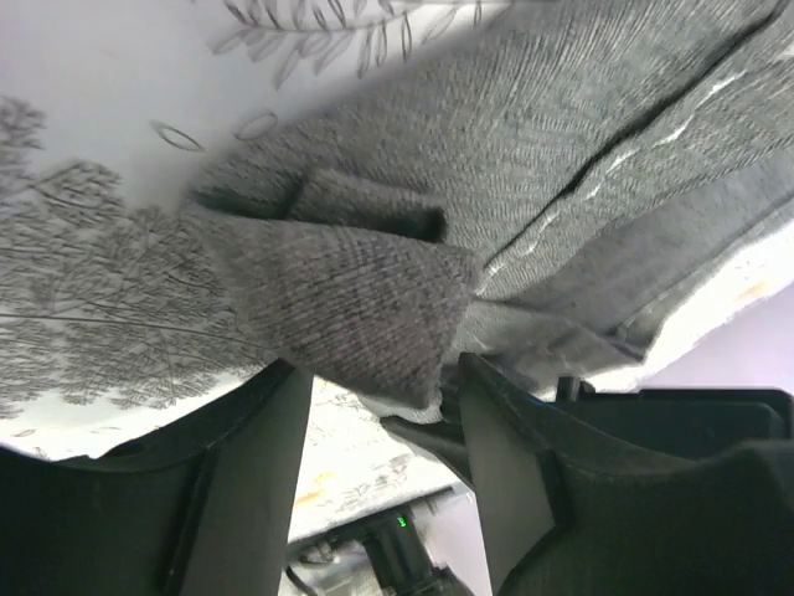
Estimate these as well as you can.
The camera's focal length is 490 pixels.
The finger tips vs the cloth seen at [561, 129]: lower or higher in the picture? lower
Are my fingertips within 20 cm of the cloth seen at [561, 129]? yes
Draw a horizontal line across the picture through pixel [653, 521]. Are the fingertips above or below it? above
